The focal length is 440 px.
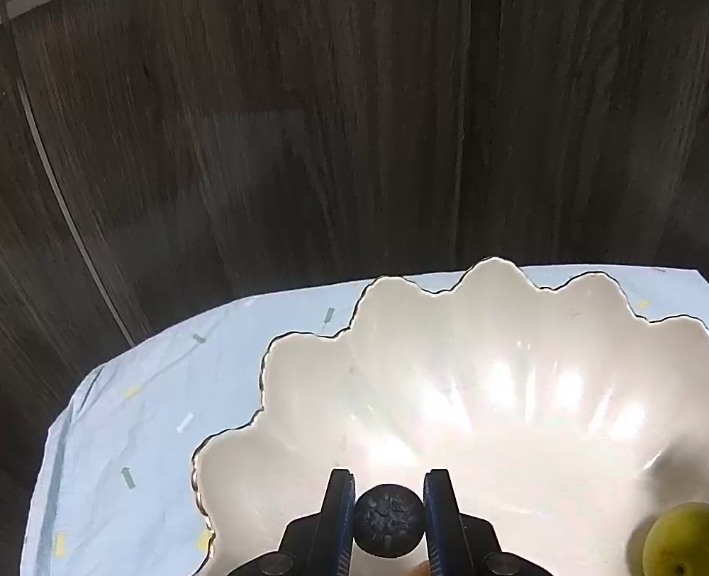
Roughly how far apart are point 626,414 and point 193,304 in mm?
353

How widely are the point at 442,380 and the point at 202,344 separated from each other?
0.555 feet

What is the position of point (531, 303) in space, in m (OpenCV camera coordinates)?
(0.096, 0.006, 0.223)

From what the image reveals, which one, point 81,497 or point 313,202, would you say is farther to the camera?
point 313,202

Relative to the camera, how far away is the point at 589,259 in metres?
0.451

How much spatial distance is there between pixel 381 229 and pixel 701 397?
0.389 metres

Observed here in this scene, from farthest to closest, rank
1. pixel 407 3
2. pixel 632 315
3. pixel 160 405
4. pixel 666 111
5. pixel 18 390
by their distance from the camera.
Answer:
pixel 407 3
pixel 666 111
pixel 18 390
pixel 160 405
pixel 632 315

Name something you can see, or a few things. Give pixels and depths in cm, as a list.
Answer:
- white scalloped bowl (464,330): 22.5 cm
- small dark round fruit (387,518): 9.5 cm
- green round fruit (688,550): 11.6 cm

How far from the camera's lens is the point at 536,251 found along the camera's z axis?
512mm

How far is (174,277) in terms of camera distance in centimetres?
35.5

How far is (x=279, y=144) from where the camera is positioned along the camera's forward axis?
369 mm

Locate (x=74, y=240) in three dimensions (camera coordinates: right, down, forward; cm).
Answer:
(-20.9, -4.5, 27.8)

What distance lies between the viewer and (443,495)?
3.64 inches

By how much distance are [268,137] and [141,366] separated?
0.212 m

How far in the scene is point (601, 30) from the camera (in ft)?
1.034

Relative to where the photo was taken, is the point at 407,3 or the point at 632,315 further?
the point at 407,3

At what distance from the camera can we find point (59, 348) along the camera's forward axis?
11.74 inches

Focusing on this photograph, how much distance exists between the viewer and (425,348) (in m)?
0.221
